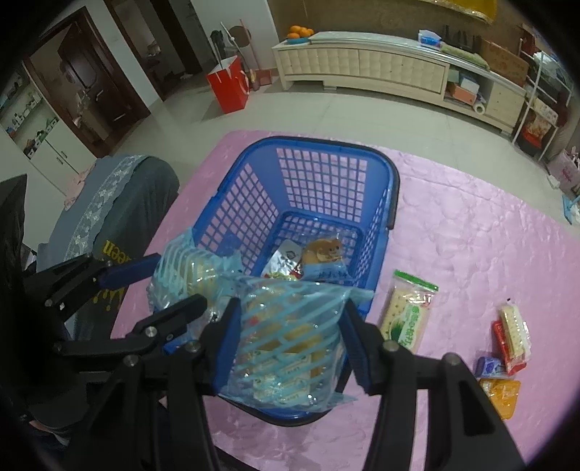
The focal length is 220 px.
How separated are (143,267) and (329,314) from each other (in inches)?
5.41

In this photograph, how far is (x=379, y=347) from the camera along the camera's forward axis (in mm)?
75

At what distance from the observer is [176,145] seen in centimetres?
135.2

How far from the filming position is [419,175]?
12.91 inches

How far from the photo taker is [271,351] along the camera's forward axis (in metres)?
0.104

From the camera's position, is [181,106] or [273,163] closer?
[273,163]

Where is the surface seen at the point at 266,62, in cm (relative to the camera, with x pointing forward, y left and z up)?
(143.8, 21.2, 160.2)

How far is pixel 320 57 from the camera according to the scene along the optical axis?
1.020 m

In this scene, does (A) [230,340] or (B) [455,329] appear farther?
(B) [455,329]

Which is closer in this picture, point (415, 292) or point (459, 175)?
point (415, 292)

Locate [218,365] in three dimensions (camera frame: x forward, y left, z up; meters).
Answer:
(0.068, 0.026, -0.043)

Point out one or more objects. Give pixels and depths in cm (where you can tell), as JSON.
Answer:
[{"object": "white sachet", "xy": [286, 259], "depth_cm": 30.0}, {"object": "orange packet", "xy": [501, 396]}, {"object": "green cracker pack", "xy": [407, 311], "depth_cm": 23.7}, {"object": "red-and-white wafer pack", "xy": [512, 334]}, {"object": "small purple packet", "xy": [489, 366]}]

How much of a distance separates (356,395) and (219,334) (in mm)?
224

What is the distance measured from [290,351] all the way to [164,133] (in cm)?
205.7

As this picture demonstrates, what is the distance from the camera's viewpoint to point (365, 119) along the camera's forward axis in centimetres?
105.4

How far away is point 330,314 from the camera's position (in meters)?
0.103

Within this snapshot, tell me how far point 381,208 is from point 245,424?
31.0 cm

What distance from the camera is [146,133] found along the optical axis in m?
1.667
